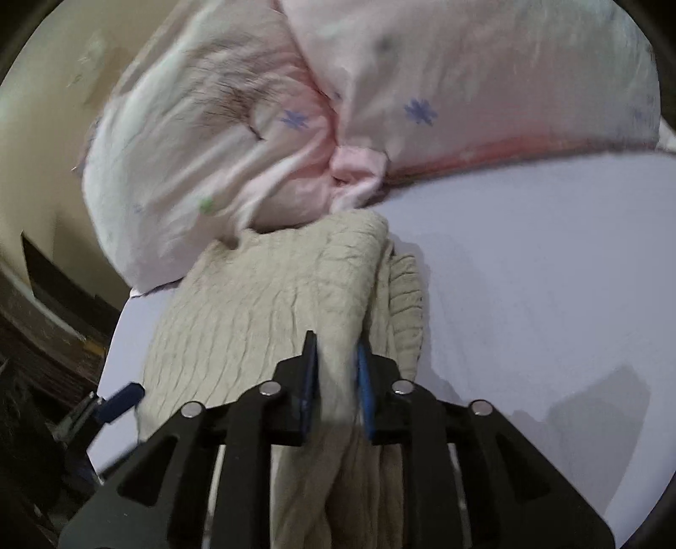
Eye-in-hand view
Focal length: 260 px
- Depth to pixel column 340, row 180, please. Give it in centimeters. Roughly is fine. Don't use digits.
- Twenty-six centimetres.
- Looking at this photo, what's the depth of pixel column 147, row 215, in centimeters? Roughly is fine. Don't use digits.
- Twenty-seven centimetres.
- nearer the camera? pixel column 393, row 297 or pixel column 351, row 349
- Pixel column 351, row 349.
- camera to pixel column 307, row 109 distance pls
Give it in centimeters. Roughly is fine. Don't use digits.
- Twenty-three centimetres.
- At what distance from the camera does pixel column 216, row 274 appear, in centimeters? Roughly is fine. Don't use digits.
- Twenty-three centimetres.
